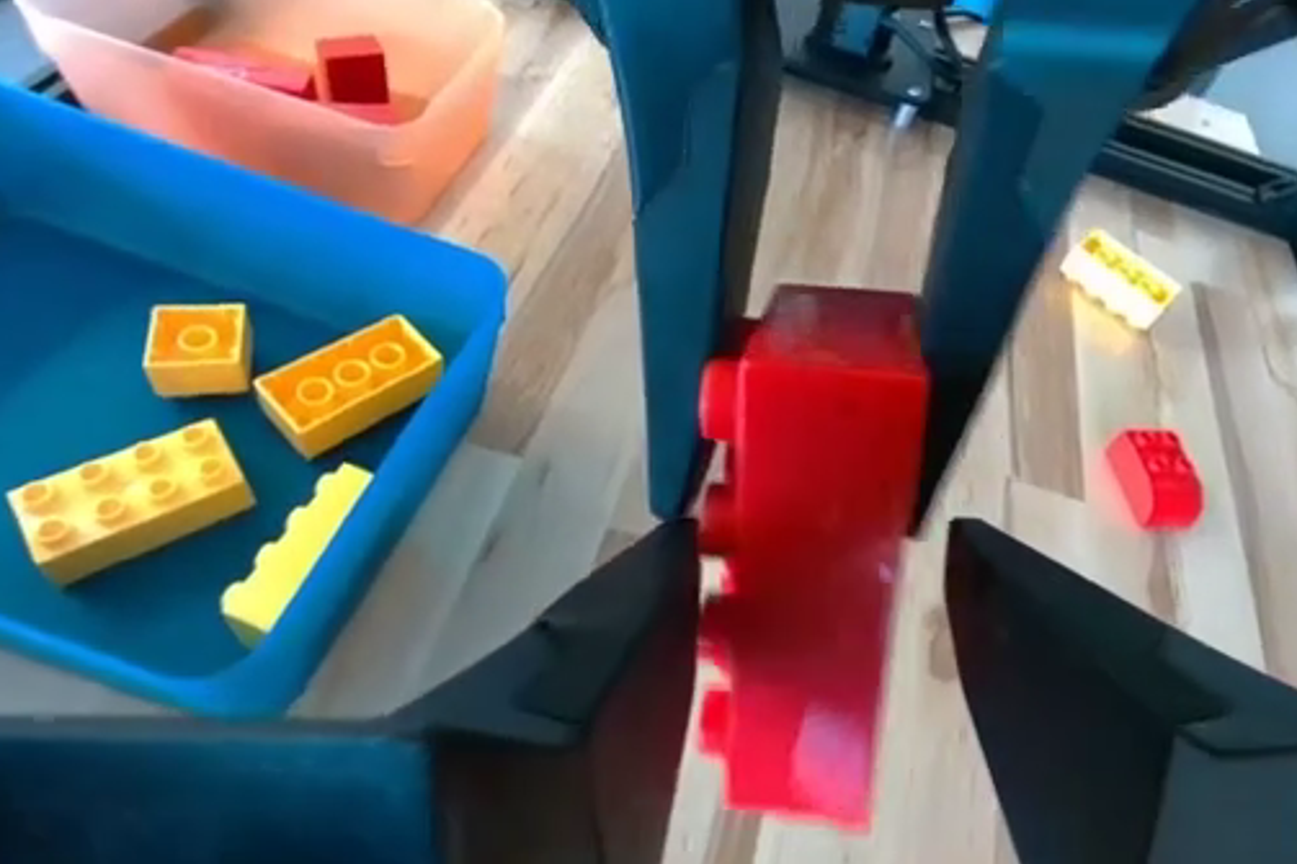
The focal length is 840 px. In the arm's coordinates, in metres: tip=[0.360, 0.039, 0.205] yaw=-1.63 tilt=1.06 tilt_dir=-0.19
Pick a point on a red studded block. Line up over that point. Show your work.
Red studded block: at (816, 403)
Spot straight below the gripper: (838, 561)
Error right in the image: about -0.009 m
Error up in the image: about 0.006 m
Image right, in the arm's axes = (cos(yaw), sin(yaw)) = (cos(-1.63), sin(-1.63)) = (-0.059, -0.998)
Image up, in the arm's axes = (-sin(yaw), cos(yaw)) = (0.998, -0.059)
Move = error right * image right + error up * image up = -0.009 * (-0.059, -0.998) + 0.006 * (0.998, -0.059) = (0.007, 0.009) m
New position = tip + move = (0.360, 0.039) + (0.007, 0.009) = (0.367, 0.048) m
Length of the move = sqrt(0.007^2 + 0.009^2) = 0.011 m
Lined up before the move (within 0.02 m)? 0.011 < 0.02, so yes
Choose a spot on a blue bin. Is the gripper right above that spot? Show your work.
Blue bin: at (99, 225)
Spot straight below the gripper: (838, 561)
Error right in the image: about -0.271 m
Error up in the image: about 0.247 m
Image right, in the arm's axes = (cos(yaw), sin(yaw)) = (cos(-1.63), sin(-1.63)) = (-0.059, -0.998)
Image up, in the arm's axes = (-sin(yaw), cos(yaw)) = (0.998, -0.059)
Move = error right * image right + error up * image up = -0.271 * (-0.059, -0.998) + 0.247 * (0.998, -0.059) = (0.262, 0.256) m
New position = tip + move = (0.360, 0.039) + (0.262, 0.256) = (0.622, 0.295) m
Length of the move = sqrt(0.262^2 + 0.256^2) = 0.366 m
Lined up (within 0.02 m)? 0.366 >= 0.02, so no
